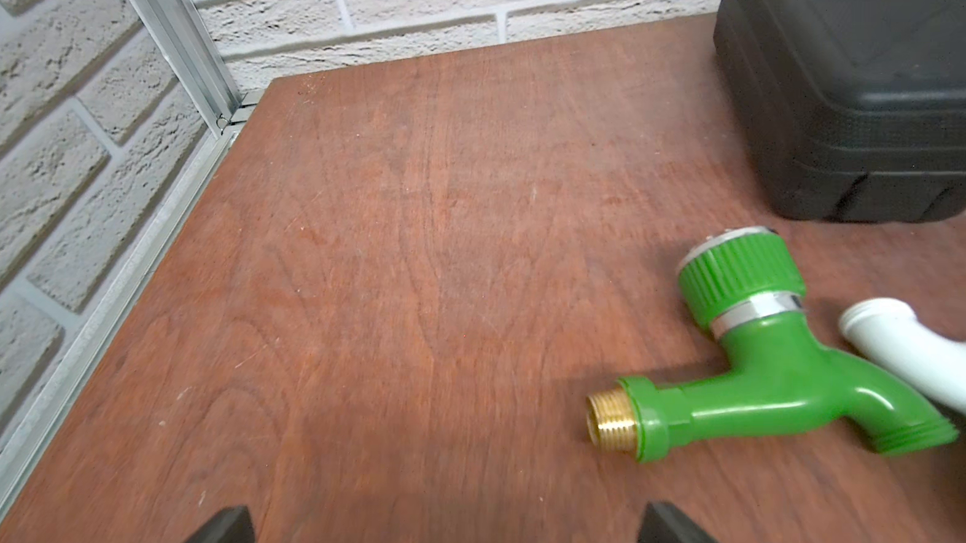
Operator: how much left or right till im lined up with the black case at (890,62)
Reply in plain English.
Robot: Best guess: 0.179 metres to the right.
Operator: If the gripper moves 0.31 metres in the direction it points, is it still short of the black case at (890,62), or not? (Y/N)
Robot: N.
